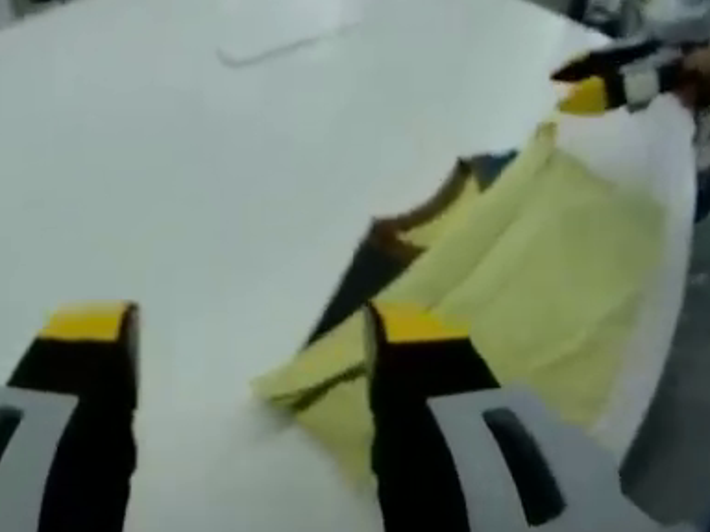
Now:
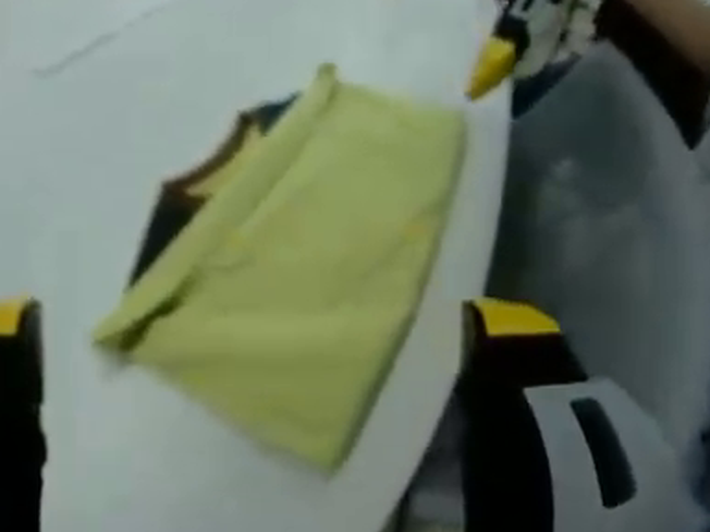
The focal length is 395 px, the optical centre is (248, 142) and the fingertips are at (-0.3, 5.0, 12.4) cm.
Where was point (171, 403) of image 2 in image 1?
[326, 482]
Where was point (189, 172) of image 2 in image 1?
[402, 215]
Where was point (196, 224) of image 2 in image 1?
[405, 279]
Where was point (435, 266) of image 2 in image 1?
[618, 373]
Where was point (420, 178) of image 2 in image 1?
[620, 270]
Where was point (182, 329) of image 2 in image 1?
[360, 402]
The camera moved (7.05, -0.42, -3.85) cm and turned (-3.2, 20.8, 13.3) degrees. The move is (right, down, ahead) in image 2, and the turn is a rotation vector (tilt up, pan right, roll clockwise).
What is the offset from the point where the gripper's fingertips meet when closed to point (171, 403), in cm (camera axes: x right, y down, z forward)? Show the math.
In image 1: (326, 482)
Lens distortion: too large to triangulate
Depth by eye ≈ 20.5 cm
Right of the camera ≈ -4.9 cm
Down from the camera ≈ 16.4 cm
Offset = (right, down, depth) - fingertips = (-4.9, 16.4, 20.5) - (-0.3, 5.0, 12.4) = (-4.6, 11.4, 8.1) cm
Is that point where the fingertips would close? no
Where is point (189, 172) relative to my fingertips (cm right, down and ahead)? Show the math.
In image 1: (402, 215)
Lens distortion: too large to triangulate
Depth by eye ≈ 35.3 cm
Right of the camera = (x - centre x) · depth / focal length = (189 - 248) · 35.3 / 395 = -5.3 cm
Down from the camera = (y - centre y) · depth / focal length = (172 - 142) · 35.3 / 395 = 2.7 cm
Offset = (right, down, depth) - fingertips = (-5.3, 2.7, 35.3) - (-0.3, 5.0, 12.4) = (-5.0, -2.3, 22.9) cm
Is that point where the fingertips would close? no
